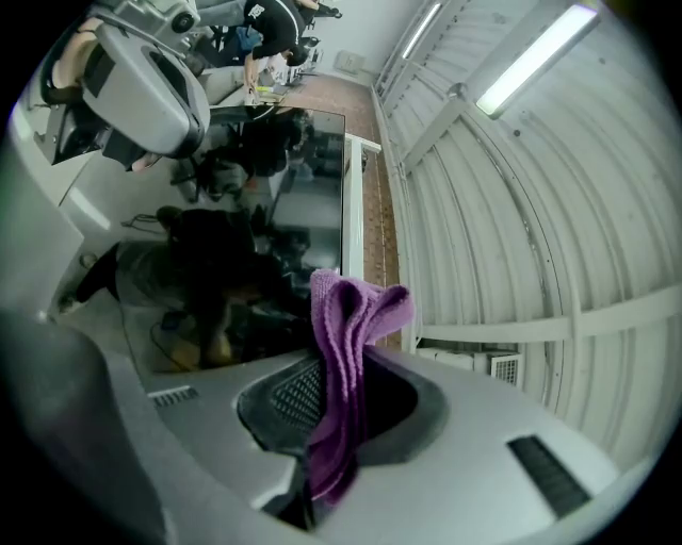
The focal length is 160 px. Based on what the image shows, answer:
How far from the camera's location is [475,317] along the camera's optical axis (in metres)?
0.955

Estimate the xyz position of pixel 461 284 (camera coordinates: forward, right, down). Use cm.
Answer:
(111.9, 92.2, 12.9)

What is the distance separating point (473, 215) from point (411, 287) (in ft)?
2.568

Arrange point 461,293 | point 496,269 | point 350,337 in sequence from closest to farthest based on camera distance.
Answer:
point 350,337, point 496,269, point 461,293

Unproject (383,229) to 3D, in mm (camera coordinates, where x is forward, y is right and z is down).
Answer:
(1439, 340, -363)

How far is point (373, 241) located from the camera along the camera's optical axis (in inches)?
53.64

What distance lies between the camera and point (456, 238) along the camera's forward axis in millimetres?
1211

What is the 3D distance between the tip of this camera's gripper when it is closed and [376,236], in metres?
1.352

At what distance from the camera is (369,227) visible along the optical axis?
4.561ft

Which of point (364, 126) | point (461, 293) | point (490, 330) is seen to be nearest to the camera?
point (490, 330)

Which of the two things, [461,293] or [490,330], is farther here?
[461,293]

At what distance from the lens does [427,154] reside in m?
1.579

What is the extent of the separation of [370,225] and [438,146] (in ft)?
4.255

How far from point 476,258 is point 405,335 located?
810mm

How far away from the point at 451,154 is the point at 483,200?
0.682 metres

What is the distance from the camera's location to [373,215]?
1.448m

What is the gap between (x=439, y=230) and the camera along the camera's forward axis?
1.405 metres

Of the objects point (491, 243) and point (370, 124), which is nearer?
point (491, 243)

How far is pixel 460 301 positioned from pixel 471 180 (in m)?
1.027

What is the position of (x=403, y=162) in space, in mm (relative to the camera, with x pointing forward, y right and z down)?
(1764, 725, -1354)

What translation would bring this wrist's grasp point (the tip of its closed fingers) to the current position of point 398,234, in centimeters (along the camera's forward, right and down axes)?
(136.4, 49.9, -37.6)

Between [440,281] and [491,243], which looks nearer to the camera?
[491,243]

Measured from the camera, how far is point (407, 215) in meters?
1.457

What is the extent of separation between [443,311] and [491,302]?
0.436 metres

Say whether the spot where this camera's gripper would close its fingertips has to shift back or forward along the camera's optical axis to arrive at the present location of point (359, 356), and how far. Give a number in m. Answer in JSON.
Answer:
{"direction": "back", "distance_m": 0.023}

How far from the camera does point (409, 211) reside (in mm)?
1482

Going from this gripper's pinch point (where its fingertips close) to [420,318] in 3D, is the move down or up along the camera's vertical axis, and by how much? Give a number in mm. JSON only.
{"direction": "down", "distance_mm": 343}
